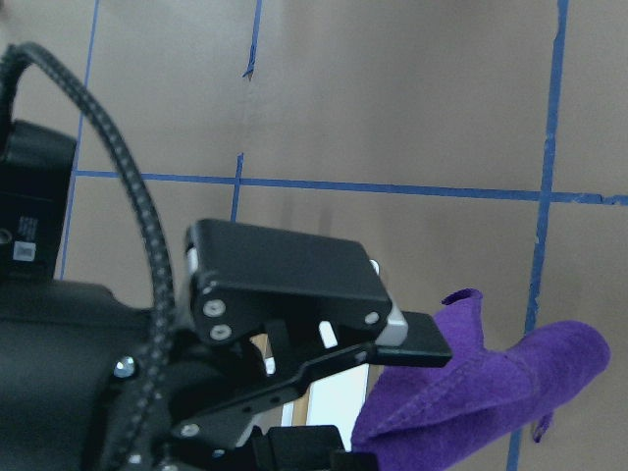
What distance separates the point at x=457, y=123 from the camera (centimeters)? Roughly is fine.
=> 51 cm
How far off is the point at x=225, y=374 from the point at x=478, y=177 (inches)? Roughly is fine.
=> 17 in
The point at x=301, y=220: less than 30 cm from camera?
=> no
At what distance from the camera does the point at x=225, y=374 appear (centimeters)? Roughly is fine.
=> 14 cm
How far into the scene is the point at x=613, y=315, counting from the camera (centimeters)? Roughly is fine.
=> 42 cm
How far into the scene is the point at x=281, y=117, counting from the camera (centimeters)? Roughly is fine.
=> 63 cm
